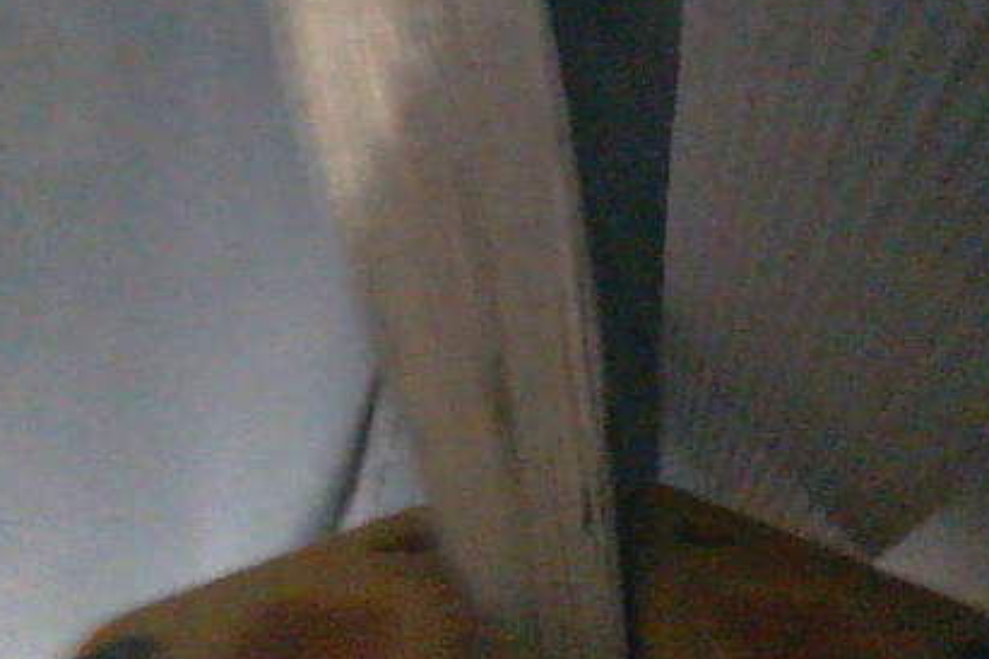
offset from gripper axis to the thin book at (427,152) ... Left 1.2 cm / up 3.7 cm.
fingers to the thin book at (427,152) forward along the tool axis ... 1.1 cm.
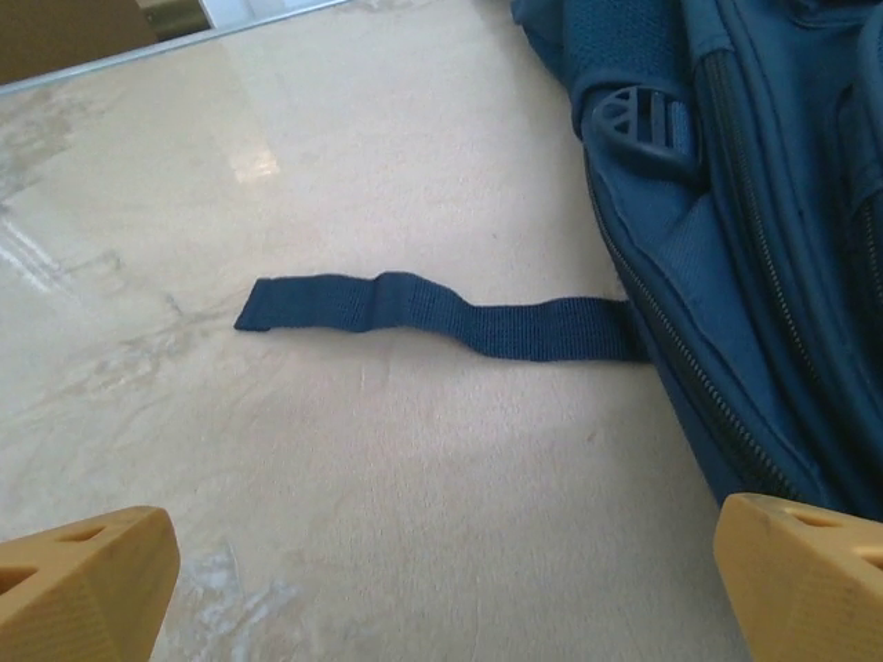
fingers to the loose strap at (428,315) forward along the tool axis ... 10.0 cm.
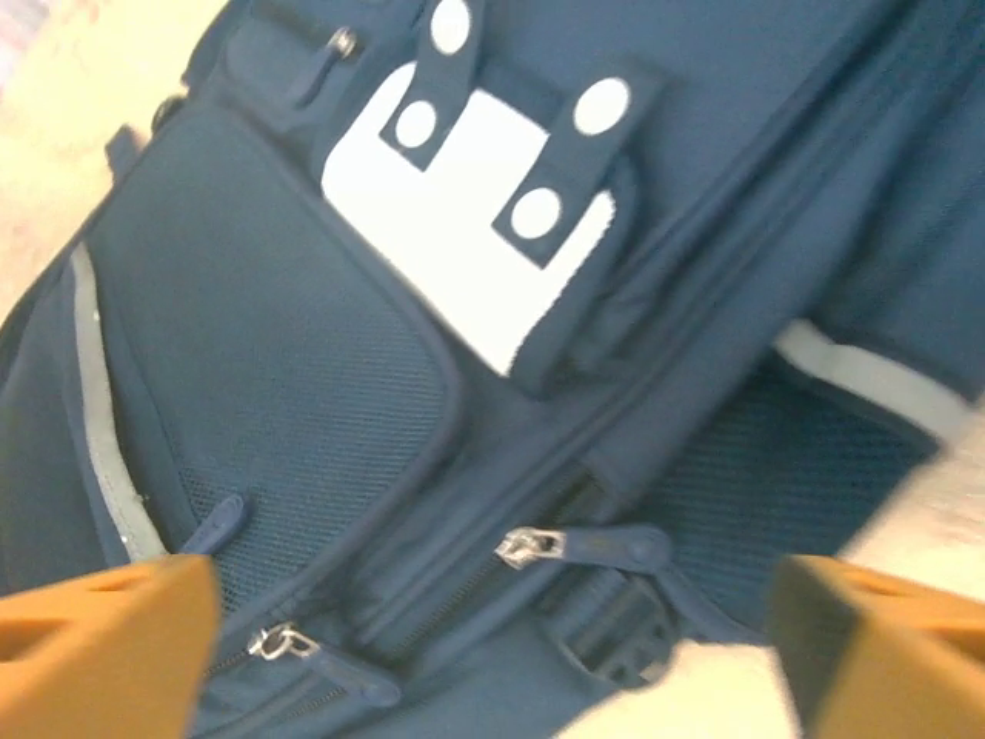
fingers to the strap buckle at (608,631) forward along the tool axis ... 4.8 cm.
